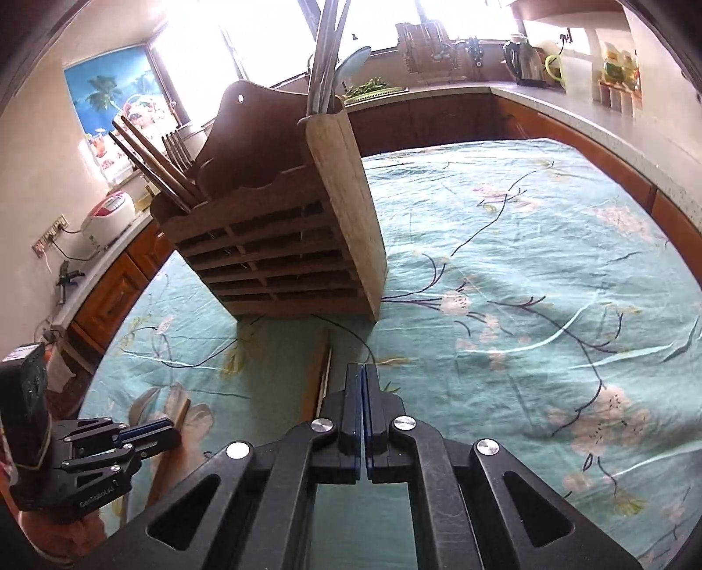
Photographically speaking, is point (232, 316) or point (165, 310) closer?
point (232, 316)

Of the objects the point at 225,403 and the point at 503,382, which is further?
the point at 225,403

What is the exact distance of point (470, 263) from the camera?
0.20 metres

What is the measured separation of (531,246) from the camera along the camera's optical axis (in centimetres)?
19.2

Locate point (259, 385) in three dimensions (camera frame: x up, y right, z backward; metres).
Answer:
(-0.063, -0.072, -0.184)

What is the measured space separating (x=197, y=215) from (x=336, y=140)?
10.1 cm

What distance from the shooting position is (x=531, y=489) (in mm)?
46

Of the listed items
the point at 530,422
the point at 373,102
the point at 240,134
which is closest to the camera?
the point at 530,422

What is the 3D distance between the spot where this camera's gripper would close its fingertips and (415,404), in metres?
0.04

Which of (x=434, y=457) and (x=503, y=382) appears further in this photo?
(x=503, y=382)

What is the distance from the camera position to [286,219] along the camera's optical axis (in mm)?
142

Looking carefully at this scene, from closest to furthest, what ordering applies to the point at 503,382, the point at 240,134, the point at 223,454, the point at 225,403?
the point at 223,454, the point at 503,382, the point at 240,134, the point at 225,403

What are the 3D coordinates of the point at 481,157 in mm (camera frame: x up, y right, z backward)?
(217, 189, -335)

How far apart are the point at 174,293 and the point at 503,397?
409 mm

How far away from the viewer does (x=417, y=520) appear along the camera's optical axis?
48 millimetres

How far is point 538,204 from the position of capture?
0.22 meters

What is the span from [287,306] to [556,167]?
39.1 centimetres

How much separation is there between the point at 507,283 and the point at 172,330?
349mm

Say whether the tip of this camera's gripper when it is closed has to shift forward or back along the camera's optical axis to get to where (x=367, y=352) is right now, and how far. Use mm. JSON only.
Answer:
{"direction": "forward", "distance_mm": 48}

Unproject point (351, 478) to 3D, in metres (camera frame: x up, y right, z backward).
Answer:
(-0.052, -0.001, -0.067)

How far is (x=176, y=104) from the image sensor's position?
1.43m

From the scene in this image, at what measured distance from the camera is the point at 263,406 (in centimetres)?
17.1

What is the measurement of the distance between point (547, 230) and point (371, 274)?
17.1cm

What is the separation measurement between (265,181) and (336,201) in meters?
0.08

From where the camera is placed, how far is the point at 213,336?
9.38 inches

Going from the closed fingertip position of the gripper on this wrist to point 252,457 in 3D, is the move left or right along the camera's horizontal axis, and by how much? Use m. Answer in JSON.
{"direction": "left", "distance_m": 0.030}

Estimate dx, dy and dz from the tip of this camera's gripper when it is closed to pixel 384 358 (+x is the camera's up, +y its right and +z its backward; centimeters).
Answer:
(-0.1, 1.7, -4.1)
